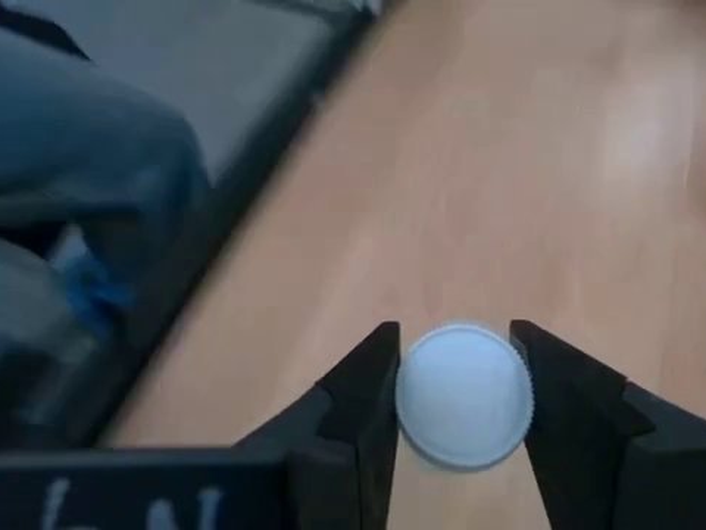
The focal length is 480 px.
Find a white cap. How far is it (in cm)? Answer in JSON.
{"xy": [464, 377], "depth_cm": 8.9}
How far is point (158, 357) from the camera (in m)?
0.193
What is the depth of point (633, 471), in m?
0.062
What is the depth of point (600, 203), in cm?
22.9
